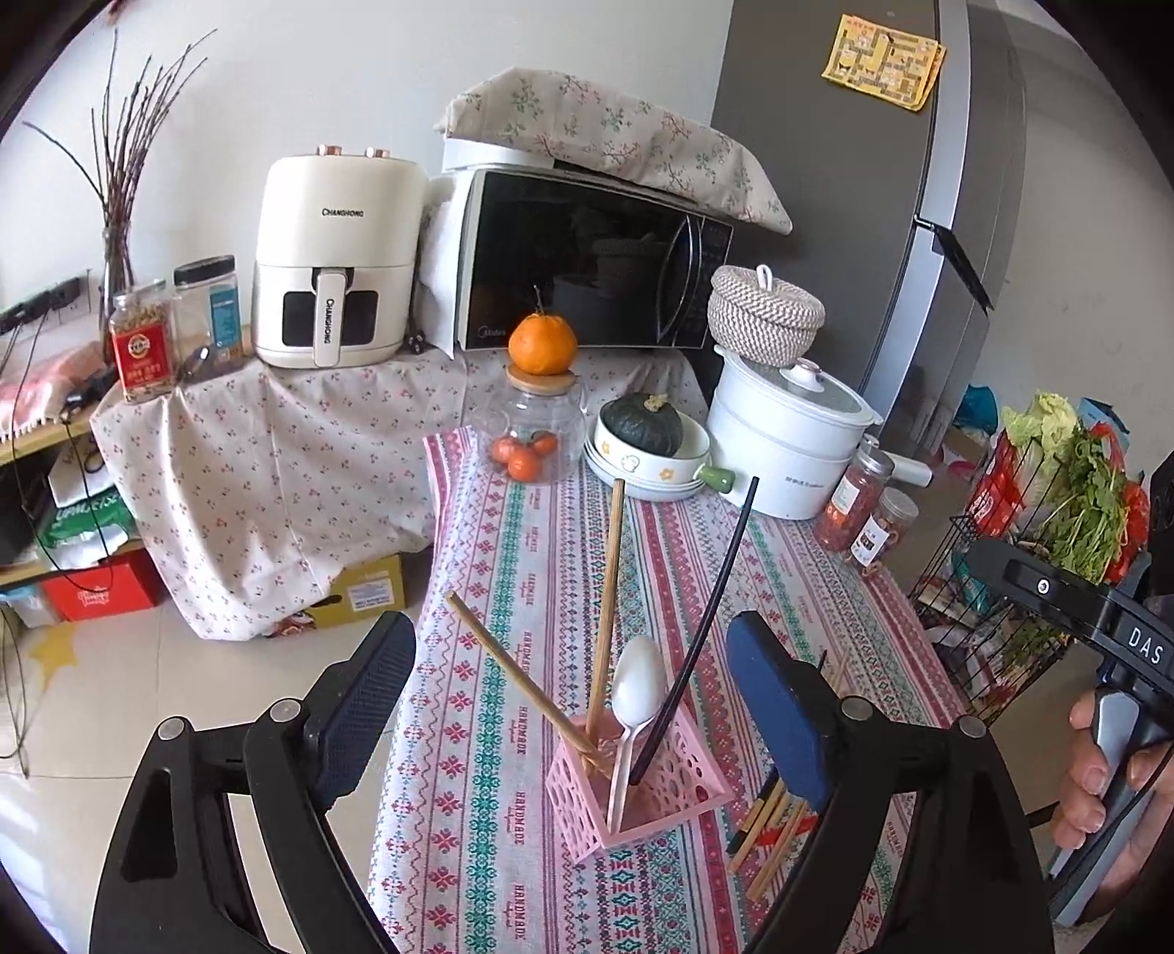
position of the squash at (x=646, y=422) wrt camera, x forward, y left, z up, units cm?
Answer:
(53.6, -8.7, 8.9)
